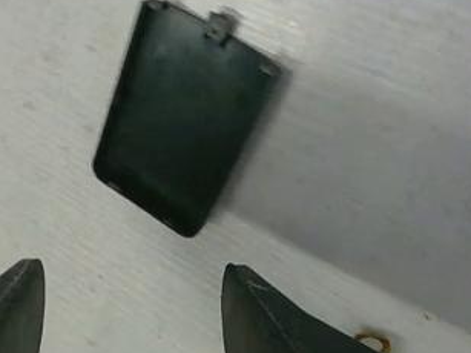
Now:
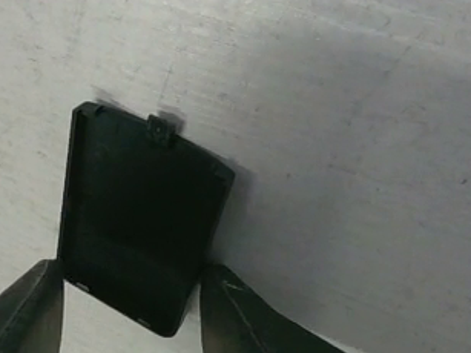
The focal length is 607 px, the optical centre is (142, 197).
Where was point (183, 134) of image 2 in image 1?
[234, 33]
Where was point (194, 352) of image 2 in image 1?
[198, 259]
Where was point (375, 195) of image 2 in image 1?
[397, 98]
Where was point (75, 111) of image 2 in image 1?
[142, 6]
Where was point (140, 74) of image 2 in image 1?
out of view
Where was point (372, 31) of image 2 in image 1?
out of view
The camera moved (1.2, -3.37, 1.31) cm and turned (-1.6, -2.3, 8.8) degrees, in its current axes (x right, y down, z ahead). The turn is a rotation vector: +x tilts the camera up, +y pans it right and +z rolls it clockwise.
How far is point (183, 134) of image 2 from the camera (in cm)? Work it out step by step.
Match in image 1: (234, 33)
Lens distortion: small
Corrected for the turn = (234, 33) rotated by (1.6, 2.3, -8.8) degrees = (232, -1)
Parallax in y = -1 - 134 = -135 px
Pixels from centre = -1 - 197 = -198 px
Depth = (focal length × move down - pixels from centre × move ahead) / parallax = (607 × (-3.37) - (-198) × 1.31) / (-135) = (-2045.59 - (-259.38)) / (-135) = -1786.21 / (-135) = 13.2 cm
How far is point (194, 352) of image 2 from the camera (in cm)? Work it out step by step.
Match in image 1: (198, 259)
Lens distortion: small
Corrected for the turn = (198, 259) rotated by (1.6, 2.3, -8.8) degrees = (230, 231)
Parallax in y = 231 - 352 = -121 px
Pixels from centre = 231 - 197 = 34 px
Depth = (focal length × move down - pixels from centre × move ahead) / parallax = (607 × (-3.37) - 34 × 1.31) / (-121) = (-2045.59 - 44.54) / (-121) = -2090.13 / (-121) = 17.3 cm
